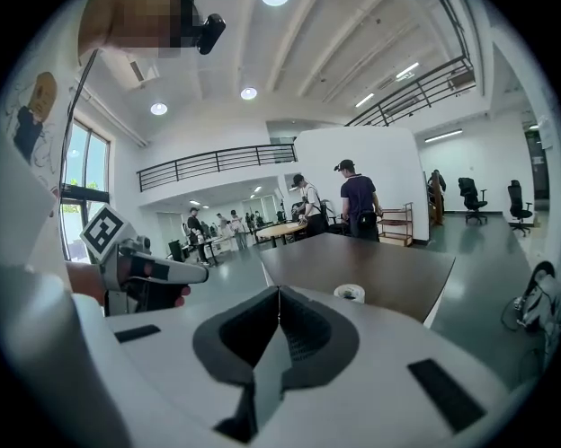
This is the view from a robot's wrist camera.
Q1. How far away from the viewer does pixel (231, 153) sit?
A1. 14.7 ft

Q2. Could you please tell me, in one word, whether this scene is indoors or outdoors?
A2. Indoors

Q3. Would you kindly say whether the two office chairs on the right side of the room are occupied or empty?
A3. They are empty

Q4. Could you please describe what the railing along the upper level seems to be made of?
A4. The railing seems to be made of dark-painted metal bars.

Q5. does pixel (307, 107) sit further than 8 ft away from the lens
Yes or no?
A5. Yes

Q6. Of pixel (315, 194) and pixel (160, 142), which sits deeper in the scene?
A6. Pixel (160, 142)

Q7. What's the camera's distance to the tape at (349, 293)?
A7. 1.5 ft

